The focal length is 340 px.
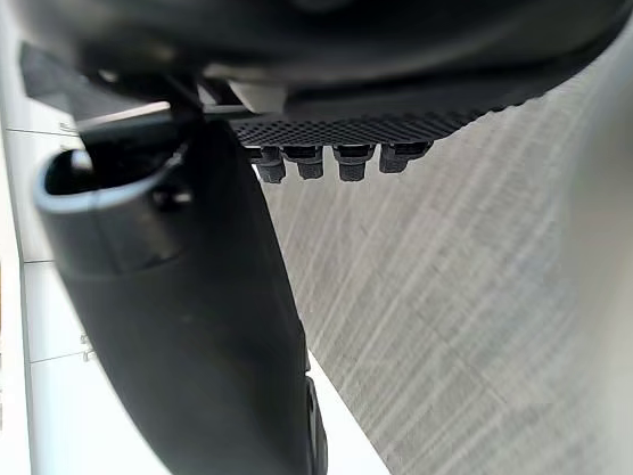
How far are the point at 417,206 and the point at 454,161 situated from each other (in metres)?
0.130

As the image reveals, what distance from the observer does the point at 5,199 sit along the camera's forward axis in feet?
3.014

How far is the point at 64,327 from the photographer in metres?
0.945

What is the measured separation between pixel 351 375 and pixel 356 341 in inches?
4.44

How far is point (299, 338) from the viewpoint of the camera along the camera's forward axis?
0.073 meters

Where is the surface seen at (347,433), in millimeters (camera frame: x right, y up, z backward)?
(89, -549, -949)

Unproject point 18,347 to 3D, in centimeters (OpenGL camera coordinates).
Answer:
(-71.7, -26.7, -85.1)

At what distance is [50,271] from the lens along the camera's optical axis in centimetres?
107.7

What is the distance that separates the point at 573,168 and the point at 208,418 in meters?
0.668

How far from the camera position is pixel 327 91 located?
5.5 cm

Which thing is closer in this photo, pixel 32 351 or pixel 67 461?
pixel 67 461

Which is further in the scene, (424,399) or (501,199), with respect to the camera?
(424,399)

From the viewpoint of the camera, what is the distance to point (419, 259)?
789mm

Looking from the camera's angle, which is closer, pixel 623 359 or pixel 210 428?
pixel 210 428

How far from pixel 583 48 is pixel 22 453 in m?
0.992

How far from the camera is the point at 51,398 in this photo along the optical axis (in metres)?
0.796

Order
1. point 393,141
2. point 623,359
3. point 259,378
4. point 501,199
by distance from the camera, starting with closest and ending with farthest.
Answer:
point 259,378
point 393,141
point 623,359
point 501,199

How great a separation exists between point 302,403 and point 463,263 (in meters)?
0.703

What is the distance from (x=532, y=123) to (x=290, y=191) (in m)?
0.762

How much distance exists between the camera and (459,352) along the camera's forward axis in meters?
0.720

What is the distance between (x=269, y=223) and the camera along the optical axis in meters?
0.068

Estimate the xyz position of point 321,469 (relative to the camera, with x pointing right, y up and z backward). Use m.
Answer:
(0.001, -0.058, -0.084)

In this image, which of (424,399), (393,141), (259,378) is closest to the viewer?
(259,378)
